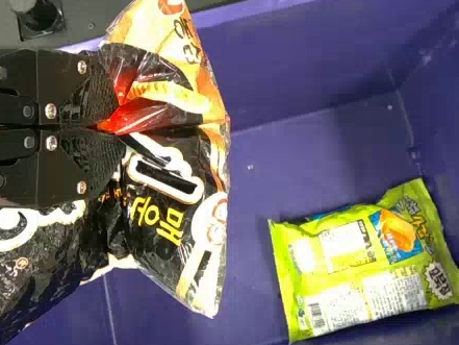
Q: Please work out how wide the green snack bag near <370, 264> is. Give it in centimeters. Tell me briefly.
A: The green snack bag near <370, 264> has a width of 9.2 cm.
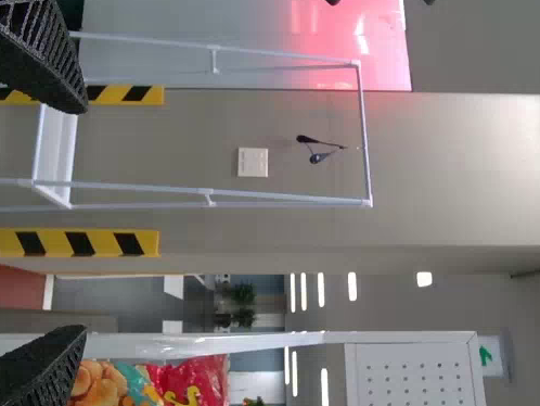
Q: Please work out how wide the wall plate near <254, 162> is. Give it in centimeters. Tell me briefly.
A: The wall plate near <254, 162> has a width of 12.2 cm.
